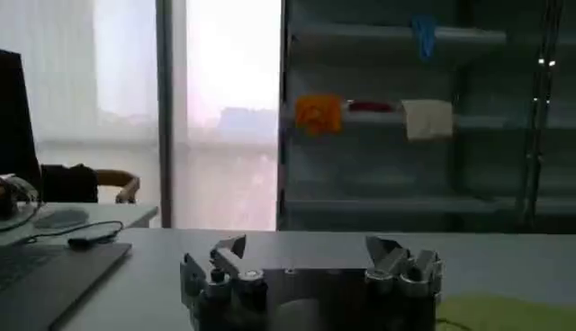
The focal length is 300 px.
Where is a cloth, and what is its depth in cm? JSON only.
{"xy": [428, 112], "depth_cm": 119.4}
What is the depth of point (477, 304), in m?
0.40
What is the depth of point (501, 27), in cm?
151.9
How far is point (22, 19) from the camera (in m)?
1.69
